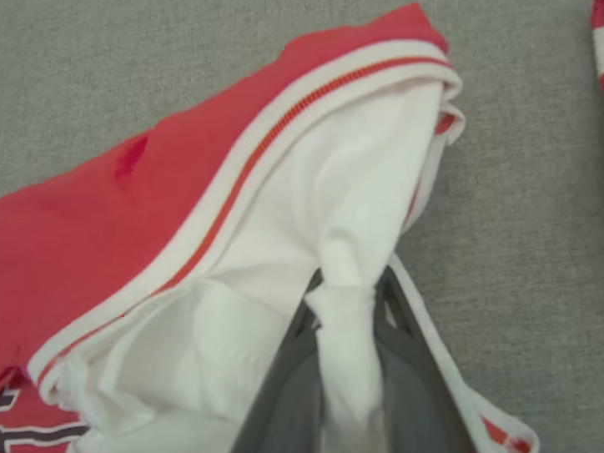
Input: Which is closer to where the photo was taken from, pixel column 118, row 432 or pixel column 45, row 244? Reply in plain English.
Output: That's pixel column 118, row 432.
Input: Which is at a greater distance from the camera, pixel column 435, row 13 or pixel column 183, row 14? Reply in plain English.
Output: I think pixel column 183, row 14.
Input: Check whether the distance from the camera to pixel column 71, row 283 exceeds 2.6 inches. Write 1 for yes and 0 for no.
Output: 1
